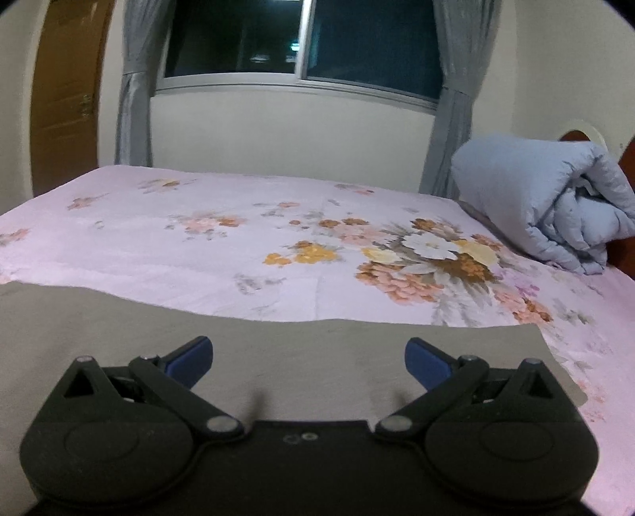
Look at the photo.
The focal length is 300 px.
real distance the spot at (339, 202) to the spot at (96, 349): 64.2 centimeters
the spot at (339, 202) observed depth: 73.6 centimeters
deeper object, the spot at (308, 303) vs the spot at (96, 349): The spot at (308, 303)
the spot at (389, 170) to the spot at (476, 265) straight line: 106.1 centimeters
lens-to-spot at (367, 83) distance: 127.1 centimeters
sensor-to-spot at (189, 188) distance: 74.5 centimeters
